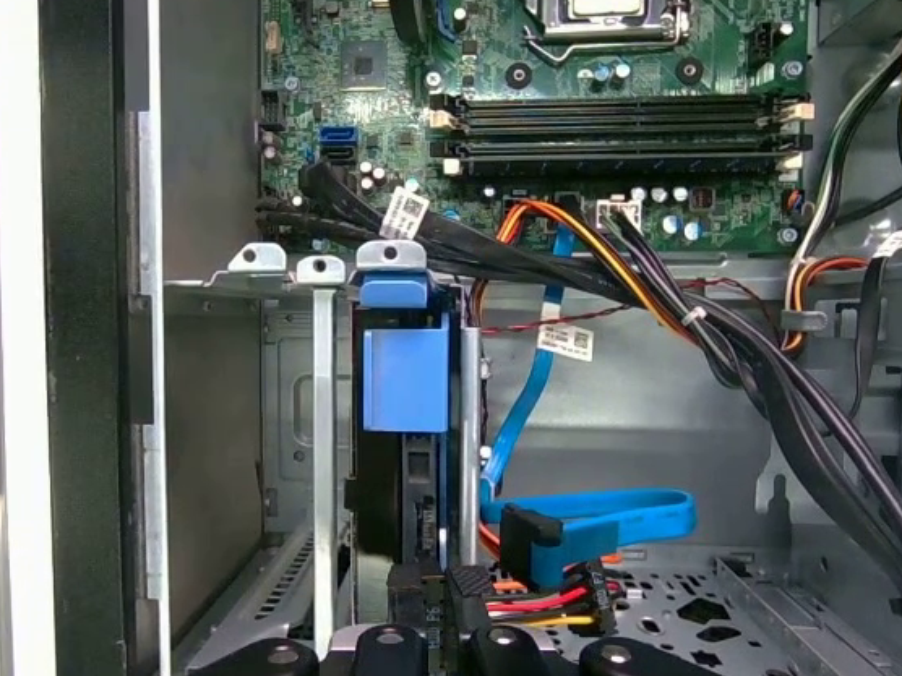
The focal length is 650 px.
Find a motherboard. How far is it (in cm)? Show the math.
Pixel: (630, 80)
Endpoints: (262, 102), (807, 102)
Span in the image = 807 - 262 = 545 px
Actual span: about 23.7 cm
Depth = focal length * actual span / span in the image = 650 * 23.7 / 545 = 28.3 cm
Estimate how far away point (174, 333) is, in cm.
21.0
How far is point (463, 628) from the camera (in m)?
0.122
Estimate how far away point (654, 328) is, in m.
0.309
